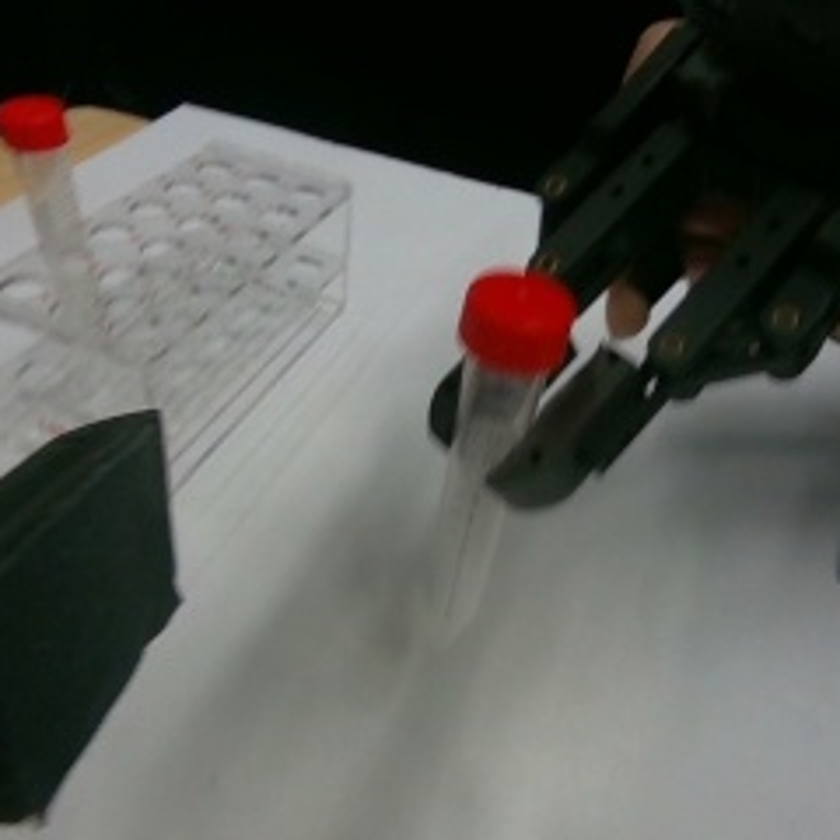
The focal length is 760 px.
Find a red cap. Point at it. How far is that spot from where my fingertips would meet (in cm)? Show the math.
Where the fingertips would meet: at (502, 471), depth ≈ 11.4 cm
Red cap: at (516, 306), depth ≈ 14.1 cm
Ahead = object depth - fingertip depth = 14.1 - 11.4 = 2.7 cm
Right of the fingertips ≈ 0.5 cm
Down from the fingertips ≈ -2.9 cm
Total distance = sqrt(ahead^2 + right^2 + down^2) = sqrt(2.7^2 + 0.5^2 + (-2.9)^2) = 4.0 cm
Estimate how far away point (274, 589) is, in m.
0.272
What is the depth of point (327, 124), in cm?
115.5
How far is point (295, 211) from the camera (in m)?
0.336
